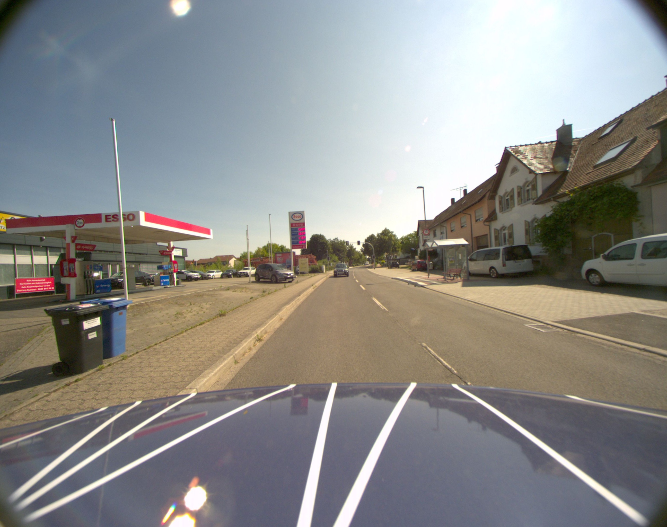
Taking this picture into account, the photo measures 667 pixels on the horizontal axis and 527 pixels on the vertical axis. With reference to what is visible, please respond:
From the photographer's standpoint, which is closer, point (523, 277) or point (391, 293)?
point (391, 293)

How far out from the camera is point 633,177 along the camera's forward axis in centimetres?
975

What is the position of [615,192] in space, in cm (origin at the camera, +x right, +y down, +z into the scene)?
(1225, -319, 1020)

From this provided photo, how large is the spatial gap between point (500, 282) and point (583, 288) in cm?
353

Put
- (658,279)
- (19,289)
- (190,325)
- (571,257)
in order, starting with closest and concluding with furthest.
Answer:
(190,325) → (658,279) → (571,257) → (19,289)

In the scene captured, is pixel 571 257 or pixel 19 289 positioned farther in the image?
pixel 19 289

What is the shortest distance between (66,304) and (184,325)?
1170 cm

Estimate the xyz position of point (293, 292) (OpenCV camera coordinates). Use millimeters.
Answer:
(-2333, 1490, 13353)

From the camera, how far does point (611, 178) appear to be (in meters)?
10.4

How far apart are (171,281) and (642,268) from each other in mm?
26985

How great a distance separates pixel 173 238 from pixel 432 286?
65.2 ft

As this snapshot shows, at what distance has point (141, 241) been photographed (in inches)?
692

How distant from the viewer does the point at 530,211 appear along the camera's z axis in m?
16.1

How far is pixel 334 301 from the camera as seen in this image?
991 cm

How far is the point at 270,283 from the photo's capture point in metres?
19.6

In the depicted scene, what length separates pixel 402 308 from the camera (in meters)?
8.16

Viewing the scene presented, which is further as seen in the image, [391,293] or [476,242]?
[476,242]

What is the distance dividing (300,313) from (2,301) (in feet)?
73.3

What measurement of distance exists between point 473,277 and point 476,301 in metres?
8.75

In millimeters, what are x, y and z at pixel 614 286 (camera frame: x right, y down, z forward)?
(10556, 778, 8844)

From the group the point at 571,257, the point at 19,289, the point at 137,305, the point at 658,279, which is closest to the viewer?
the point at 658,279

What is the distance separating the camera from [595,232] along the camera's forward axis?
10681 mm

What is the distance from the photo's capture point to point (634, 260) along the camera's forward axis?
24.9 feet
